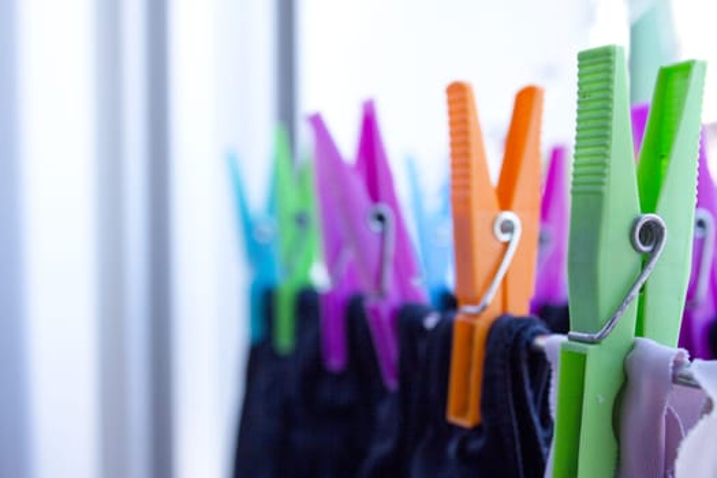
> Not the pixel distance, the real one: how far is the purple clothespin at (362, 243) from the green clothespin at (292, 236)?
0.062m
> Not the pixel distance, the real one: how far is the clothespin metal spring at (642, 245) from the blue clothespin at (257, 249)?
0.161m
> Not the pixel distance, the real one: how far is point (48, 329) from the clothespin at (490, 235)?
0.153m
